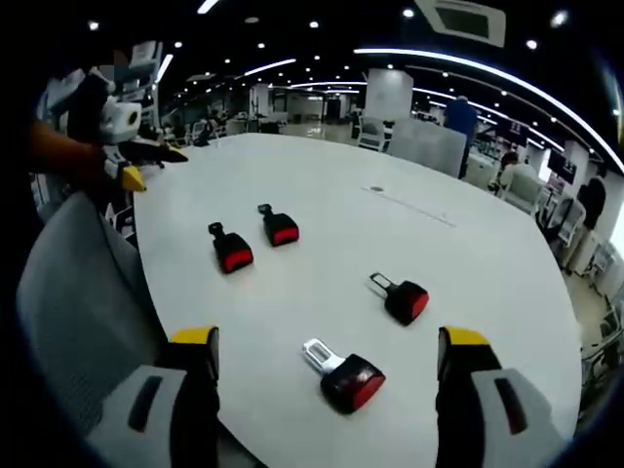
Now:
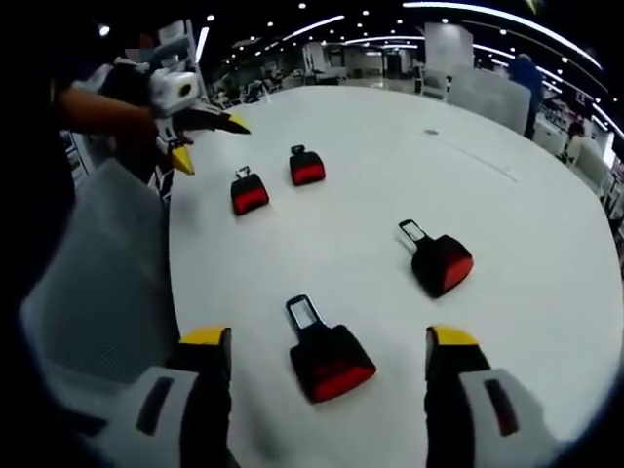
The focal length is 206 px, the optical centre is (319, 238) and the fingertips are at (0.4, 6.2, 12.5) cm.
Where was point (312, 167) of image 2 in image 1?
[288, 229]
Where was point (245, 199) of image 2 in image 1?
[233, 259]
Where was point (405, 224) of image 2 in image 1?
[374, 276]
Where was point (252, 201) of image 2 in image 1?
[239, 261]
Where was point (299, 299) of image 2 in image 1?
[312, 342]
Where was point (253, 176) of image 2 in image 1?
[234, 236]
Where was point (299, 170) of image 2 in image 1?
[277, 232]
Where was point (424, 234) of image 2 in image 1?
[389, 282]
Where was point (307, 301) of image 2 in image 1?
[319, 342]
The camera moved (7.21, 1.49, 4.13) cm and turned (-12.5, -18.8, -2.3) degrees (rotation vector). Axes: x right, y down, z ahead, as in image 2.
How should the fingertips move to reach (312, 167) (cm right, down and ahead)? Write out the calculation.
Match in image 1: (288, 229)
Lens distortion: small
With the camera's turn undone = (288, 229) rotated by (12.5, 18.8, 2.3) degrees = (358, 182)
Parallax in x = 358 - 312 = 46 px
Pixels from centre = 358 - 319 = 39 px
Depth = (focal length * move right - pixels from centre * move ahead) / parallax = (206 * 7.21 - 39 * 4.13) / 46 = (1485.26 - 161.07) / 46 = 1324.19 / 46 = 28.8 cm
Right of the camera ~ -1.0 cm
Down from the camera ~ -10.5 cm
Offset = (right, down, depth) - fingertips = (-1.0, -10.5, 28.8) - (0.4, 6.2, 12.5) = (-1.4, -16.7, 16.3) cm
Between the fingers? no
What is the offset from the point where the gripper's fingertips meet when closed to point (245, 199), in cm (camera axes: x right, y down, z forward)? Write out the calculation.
Match in image 1: (233, 259)
Lens distortion: small
With the camera's turn undone = (233, 259) rotated by (12.5, 18.8, 2.3) degrees = (305, 212)
Parallax in x = 305 - 245 = 60 px
Pixels from centre = 305 - 319 = -14 px
Depth = (focal length * move right - pixels from centre * move ahead) / parallax = (206 * 7.21 - (-14) * 4.13) / 60 = (1485.26 - (-57.82)) / 60 = 1543.08 / 60 = 25.7 cm
Right of the camera ~ -9.8 cm
Down from the camera ~ -5.2 cm
Offset = (right, down, depth) - fingertips = (-9.8, -5.2, 25.7) - (0.4, 6.2, 12.5) = (-10.2, -11.4, 13.2) cm
Between the fingers? no
